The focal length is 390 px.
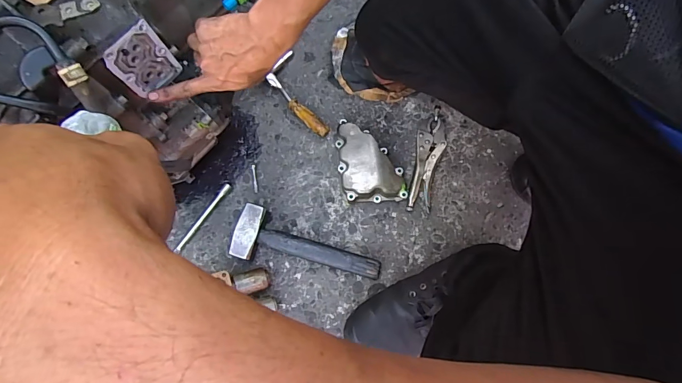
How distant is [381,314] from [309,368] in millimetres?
506

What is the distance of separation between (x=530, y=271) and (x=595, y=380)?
0.454ft

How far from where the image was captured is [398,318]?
1.828 feet

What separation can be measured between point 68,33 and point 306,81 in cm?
40.0

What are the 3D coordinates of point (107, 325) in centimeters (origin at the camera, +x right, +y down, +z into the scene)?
(-4.7, 2.7, 7.7)

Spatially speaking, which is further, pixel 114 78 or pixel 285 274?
pixel 285 274

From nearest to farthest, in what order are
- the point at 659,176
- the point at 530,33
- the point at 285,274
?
the point at 659,176, the point at 530,33, the point at 285,274

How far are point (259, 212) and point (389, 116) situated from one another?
0.294m

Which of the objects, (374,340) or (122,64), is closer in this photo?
(122,64)

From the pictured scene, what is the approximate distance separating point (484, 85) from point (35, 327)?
1.569 ft

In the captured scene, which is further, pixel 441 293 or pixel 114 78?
pixel 441 293

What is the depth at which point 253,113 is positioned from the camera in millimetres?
724

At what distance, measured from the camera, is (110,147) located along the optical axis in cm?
12.7

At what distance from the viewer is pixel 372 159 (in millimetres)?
641

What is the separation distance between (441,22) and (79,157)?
0.505m

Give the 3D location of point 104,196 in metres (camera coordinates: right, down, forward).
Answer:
(-0.059, 0.001, 0.096)

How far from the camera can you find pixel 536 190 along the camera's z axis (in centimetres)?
31.4

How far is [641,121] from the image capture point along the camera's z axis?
1.101 feet

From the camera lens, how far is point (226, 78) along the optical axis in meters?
0.474

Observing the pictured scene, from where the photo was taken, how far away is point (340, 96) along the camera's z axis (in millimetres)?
725

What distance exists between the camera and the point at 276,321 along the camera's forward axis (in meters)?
0.090

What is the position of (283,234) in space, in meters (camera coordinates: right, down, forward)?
(-0.097, 0.072, 0.649)

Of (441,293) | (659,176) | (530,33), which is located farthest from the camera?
(441,293)
